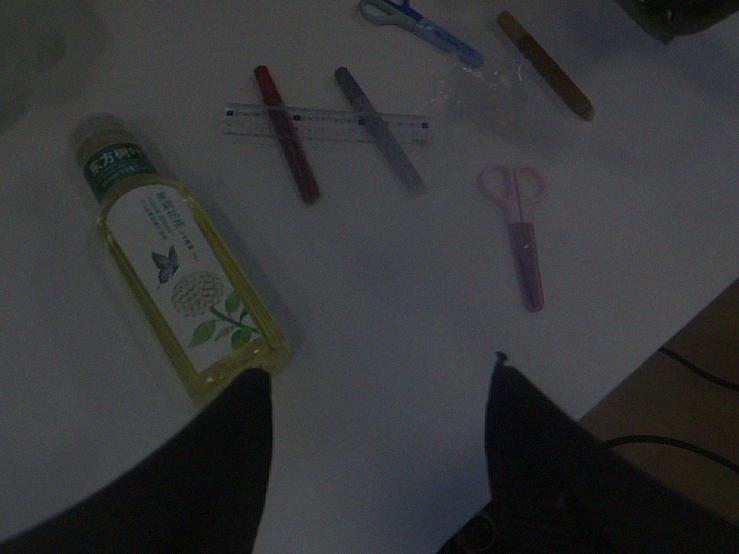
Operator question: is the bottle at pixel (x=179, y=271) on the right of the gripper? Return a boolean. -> False
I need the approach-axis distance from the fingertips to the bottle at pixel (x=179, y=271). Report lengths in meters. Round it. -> About 0.19 meters
